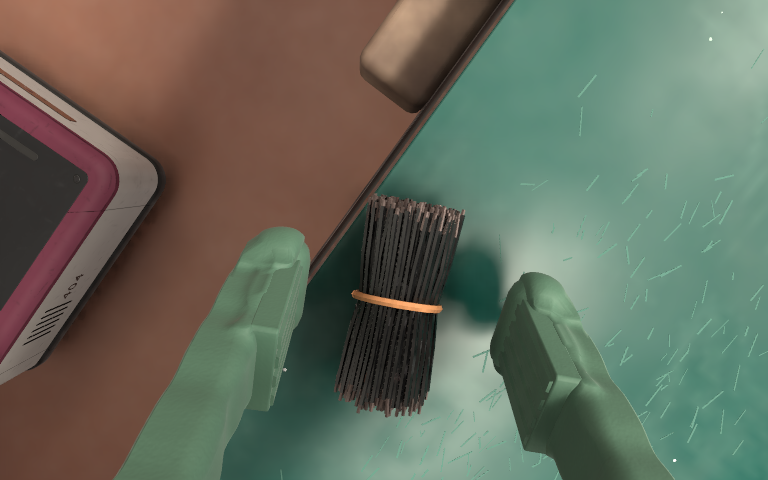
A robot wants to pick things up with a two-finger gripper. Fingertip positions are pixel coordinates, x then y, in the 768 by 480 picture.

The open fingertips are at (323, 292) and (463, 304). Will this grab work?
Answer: Yes

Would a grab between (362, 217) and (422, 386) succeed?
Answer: No

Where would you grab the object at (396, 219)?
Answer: [[315, 280], [473, 307]]

